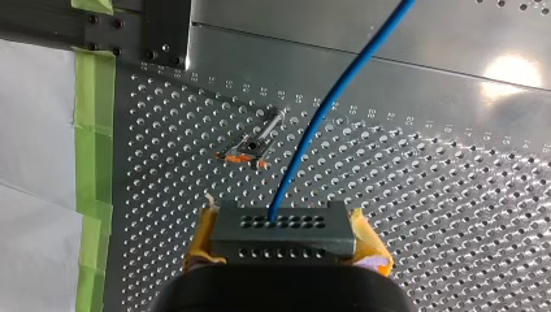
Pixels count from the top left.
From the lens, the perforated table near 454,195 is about 433 mm away.
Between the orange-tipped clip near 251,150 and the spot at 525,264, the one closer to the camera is the orange-tipped clip near 251,150.
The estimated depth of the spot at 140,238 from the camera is 520 mm.
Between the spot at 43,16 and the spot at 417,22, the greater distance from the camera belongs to the spot at 43,16.
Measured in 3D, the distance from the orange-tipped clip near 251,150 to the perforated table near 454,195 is 251 mm.
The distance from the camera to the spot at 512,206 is 427 mm.
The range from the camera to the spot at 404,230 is 456 mm.
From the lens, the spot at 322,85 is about 418 mm away.
